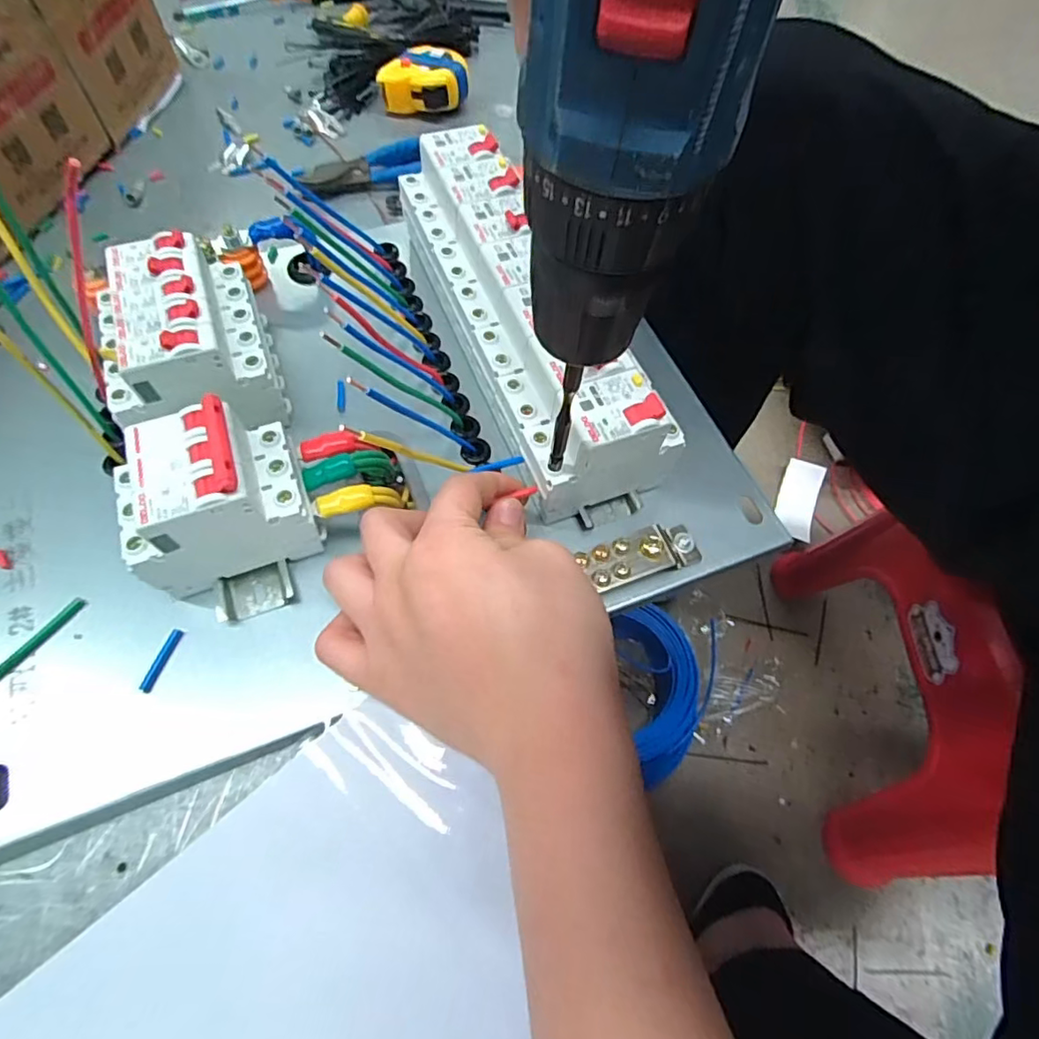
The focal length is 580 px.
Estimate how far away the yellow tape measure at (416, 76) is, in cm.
52.0
